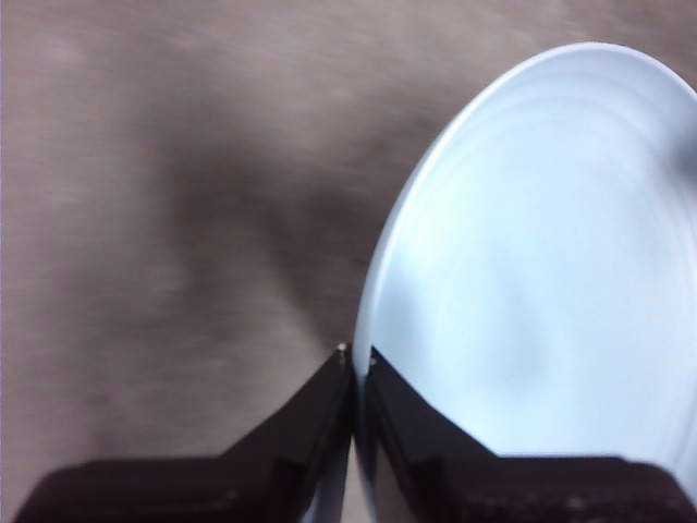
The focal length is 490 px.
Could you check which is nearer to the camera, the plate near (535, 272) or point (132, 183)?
The plate near (535, 272).
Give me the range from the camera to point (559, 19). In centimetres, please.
34.2 cm.
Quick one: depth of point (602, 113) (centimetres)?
18.0 cm.
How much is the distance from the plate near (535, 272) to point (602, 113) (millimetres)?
62 mm.
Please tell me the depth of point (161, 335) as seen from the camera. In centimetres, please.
25.5 cm.
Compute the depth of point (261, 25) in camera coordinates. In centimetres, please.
31.0 cm.
